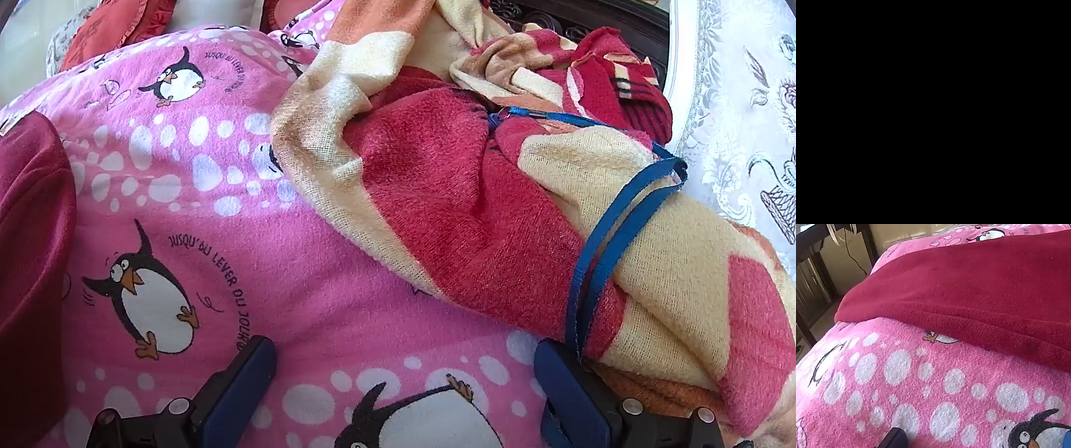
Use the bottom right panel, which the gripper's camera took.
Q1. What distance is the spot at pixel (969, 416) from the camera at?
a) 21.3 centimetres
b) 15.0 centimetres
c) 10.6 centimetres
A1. c

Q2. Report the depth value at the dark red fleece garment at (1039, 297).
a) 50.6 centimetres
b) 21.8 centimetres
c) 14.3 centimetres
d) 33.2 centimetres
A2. c

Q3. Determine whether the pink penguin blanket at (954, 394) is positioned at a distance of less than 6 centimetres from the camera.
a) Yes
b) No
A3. b

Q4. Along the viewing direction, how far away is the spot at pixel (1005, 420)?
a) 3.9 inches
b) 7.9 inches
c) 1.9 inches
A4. a

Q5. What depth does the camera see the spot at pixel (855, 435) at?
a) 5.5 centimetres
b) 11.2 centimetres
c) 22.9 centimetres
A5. b

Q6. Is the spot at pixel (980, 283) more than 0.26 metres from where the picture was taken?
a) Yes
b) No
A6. b

